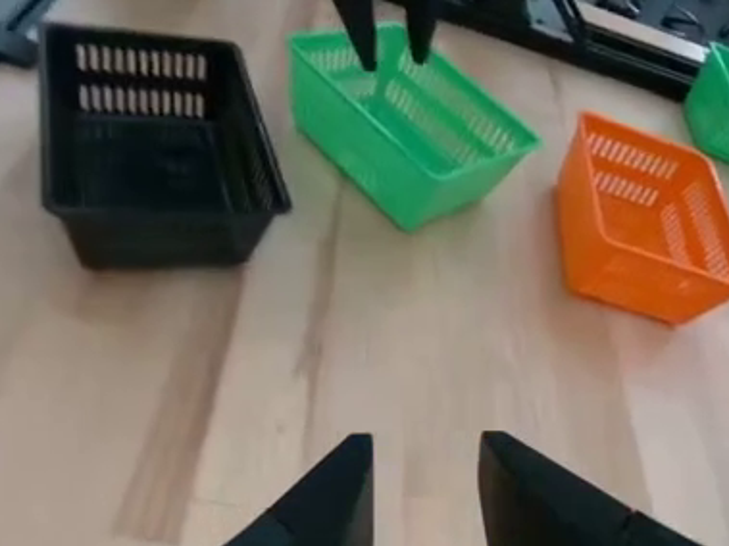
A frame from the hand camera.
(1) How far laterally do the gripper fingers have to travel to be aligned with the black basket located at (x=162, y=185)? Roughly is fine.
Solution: 13 centimeters to the left.
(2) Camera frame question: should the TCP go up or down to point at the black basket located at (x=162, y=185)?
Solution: Up.
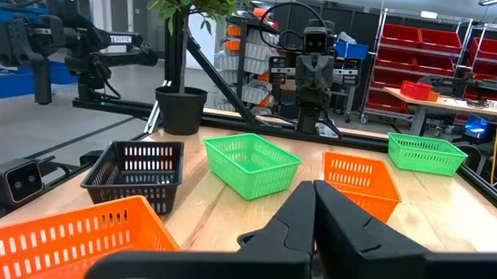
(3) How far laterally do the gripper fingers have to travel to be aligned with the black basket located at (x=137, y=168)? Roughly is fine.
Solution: 25 centimeters to the left.
